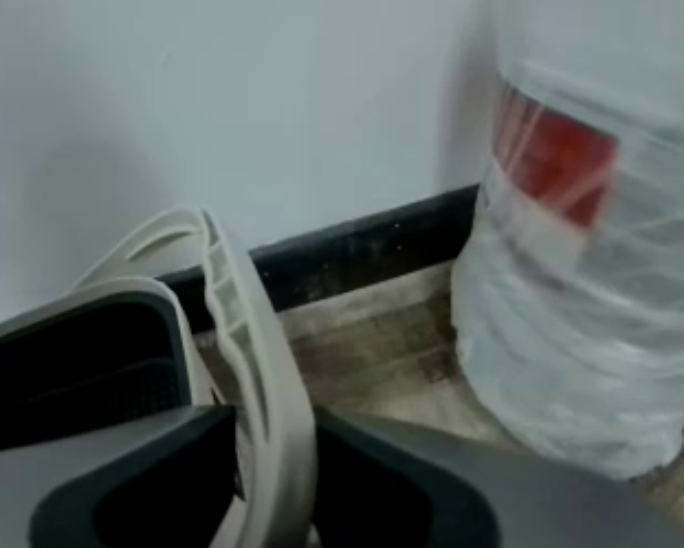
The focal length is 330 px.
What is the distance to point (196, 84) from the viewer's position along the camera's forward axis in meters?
0.229

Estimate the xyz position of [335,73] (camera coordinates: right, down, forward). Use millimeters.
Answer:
(1, -177, 268)

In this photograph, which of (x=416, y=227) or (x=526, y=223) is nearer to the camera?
(x=526, y=223)

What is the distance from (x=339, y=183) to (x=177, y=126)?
0.177 meters

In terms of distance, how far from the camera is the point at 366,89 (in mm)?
288

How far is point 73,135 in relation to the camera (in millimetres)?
209

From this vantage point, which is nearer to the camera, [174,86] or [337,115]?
[174,86]

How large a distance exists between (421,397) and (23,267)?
47.5 centimetres

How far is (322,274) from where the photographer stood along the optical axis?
418mm

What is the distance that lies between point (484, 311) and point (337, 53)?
25.3cm

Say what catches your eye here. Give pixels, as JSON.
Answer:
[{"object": "container", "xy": [18, 377]}]

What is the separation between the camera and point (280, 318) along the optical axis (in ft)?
1.425

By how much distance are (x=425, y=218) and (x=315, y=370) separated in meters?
0.227

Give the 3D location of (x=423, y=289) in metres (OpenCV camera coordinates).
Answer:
(0.110, 0.021, 0.457)

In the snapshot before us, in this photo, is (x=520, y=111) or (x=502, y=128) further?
(x=502, y=128)

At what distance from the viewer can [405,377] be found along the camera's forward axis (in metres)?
0.381

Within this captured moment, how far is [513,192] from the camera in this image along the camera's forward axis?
217mm

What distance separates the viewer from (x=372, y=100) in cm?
29.8
